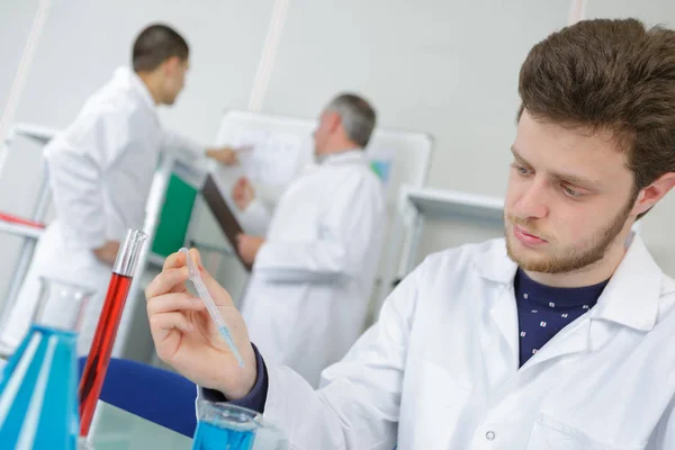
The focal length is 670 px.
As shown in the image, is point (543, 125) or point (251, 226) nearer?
point (543, 125)

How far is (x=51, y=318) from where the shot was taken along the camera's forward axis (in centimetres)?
42

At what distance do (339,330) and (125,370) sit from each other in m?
1.25

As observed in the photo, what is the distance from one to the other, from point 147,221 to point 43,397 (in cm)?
206

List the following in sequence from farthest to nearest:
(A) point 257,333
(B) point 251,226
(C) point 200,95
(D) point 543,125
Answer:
(C) point 200,95 > (B) point 251,226 > (A) point 257,333 > (D) point 543,125

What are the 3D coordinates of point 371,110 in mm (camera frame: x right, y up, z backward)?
(129, 429, -2516)

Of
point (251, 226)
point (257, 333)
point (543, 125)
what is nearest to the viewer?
point (543, 125)

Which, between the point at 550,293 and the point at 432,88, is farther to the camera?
the point at 432,88

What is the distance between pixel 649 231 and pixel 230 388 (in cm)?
216

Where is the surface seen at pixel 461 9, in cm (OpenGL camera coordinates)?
(55, 95, -294)

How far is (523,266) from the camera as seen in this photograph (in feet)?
3.13

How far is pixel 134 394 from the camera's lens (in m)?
1.11

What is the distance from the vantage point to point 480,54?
2869 mm

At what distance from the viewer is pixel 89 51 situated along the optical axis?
3539 millimetres

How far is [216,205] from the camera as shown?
2.49 meters

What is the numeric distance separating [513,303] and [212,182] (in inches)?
64.4

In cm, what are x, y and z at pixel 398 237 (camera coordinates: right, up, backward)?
(22, -5, -246)

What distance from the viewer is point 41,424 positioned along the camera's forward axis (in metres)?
0.37

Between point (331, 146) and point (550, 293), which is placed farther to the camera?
point (331, 146)

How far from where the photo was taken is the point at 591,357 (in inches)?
37.4

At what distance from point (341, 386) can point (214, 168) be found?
6.76 ft

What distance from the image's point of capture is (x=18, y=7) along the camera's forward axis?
3805 millimetres

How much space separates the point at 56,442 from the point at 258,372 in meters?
0.40
